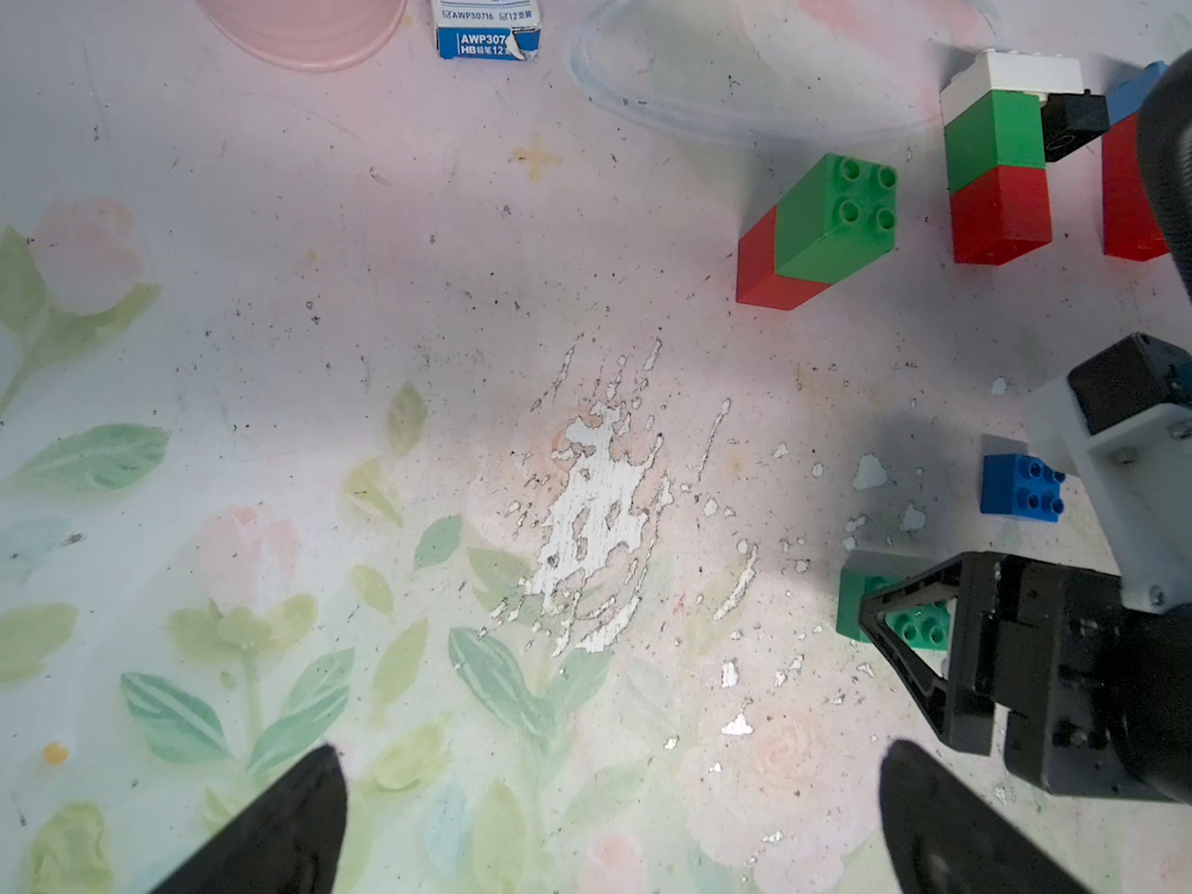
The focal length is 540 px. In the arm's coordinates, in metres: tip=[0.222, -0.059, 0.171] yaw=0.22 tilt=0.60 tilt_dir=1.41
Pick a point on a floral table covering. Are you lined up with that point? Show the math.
Floral table covering: at (103, 426)
Spot straight below the gripper: (525, 588)
Error right in the image ≈ -0.169 m
Error up in the image ≈ 0.068 m
Image right, in the arm's axes = (cos(yaw), sin(yaw)) = (cos(0.22), sin(0.22)) = (0.976, 0.218)
Image up, in the arm's axes = (-sin(yaw), cos(yaw)) = (-0.218, 0.976)
Move = error right · image right + error up · image up = -0.169 · (0.976, 0.218) + 0.068 · (-0.218, 0.976) = (-0.180, 0.030) m
Target = tip + move = (0.222, -0.059) + (-0.180, 0.030) = (0.042, -0.029) m
Length of the move = √((-0.180)² + 0.030²) = 0.182 m
Lined up (within 0.02 m)? 0.182 ≥ 0.02, so no
